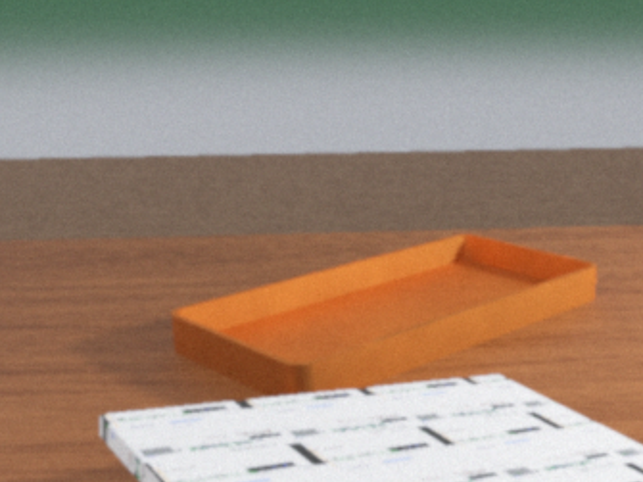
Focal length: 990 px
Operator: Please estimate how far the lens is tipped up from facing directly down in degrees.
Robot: 75
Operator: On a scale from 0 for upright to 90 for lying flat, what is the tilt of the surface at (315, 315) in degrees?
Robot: 90
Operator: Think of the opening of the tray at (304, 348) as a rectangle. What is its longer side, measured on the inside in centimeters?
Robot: 22.8
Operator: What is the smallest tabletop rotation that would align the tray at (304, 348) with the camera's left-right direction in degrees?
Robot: 40
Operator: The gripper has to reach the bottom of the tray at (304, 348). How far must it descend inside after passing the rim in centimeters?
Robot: 1.8
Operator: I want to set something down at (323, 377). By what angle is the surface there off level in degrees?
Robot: 90
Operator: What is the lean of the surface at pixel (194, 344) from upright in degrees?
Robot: 0
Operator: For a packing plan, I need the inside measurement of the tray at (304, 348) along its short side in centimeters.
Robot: 10.6
